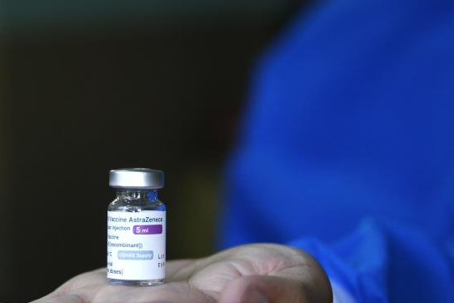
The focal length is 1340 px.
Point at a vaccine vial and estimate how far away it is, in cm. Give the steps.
Pixel: (137, 228)
Opposite edges: (137, 169), (137, 285)
Span in pixels = 285 - 169 = 116 px
Physical span ~ 4.3 cm
Depth = focal length * physical span / span in pixels = 1340 * 4.3 / 116 = 49.7 cm
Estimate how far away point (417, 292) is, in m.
0.507
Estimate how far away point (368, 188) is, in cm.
70.7
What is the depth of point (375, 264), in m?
0.501
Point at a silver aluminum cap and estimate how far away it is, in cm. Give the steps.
Pixel: (136, 179)
Opposite edges: (108, 178), (163, 179)
Span in pixels = sqrt((163 - 108)**2 + (179 - 178)**2) = 55 px
Physical span ~ 2.0 cm
Depth = focal length * physical span / span in pixels = 1340 * 2.0 / 55 = 48.7 cm
